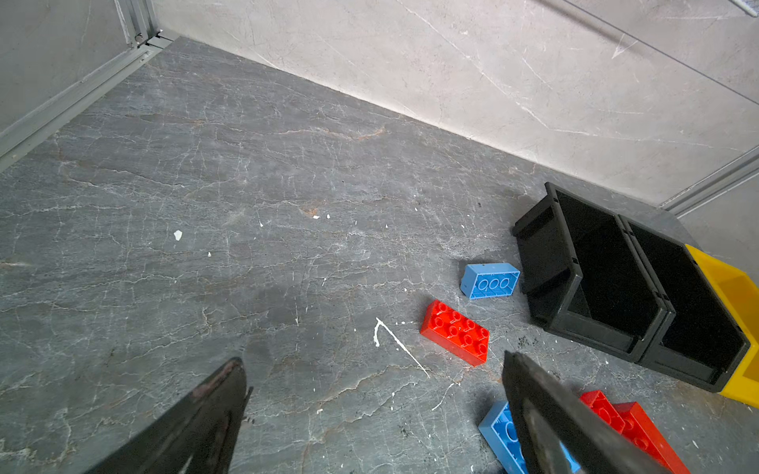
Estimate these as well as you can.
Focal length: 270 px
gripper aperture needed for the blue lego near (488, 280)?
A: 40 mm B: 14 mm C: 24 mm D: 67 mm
A
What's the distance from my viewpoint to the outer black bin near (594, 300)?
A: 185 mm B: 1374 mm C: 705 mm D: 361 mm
D
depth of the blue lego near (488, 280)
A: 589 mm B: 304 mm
B
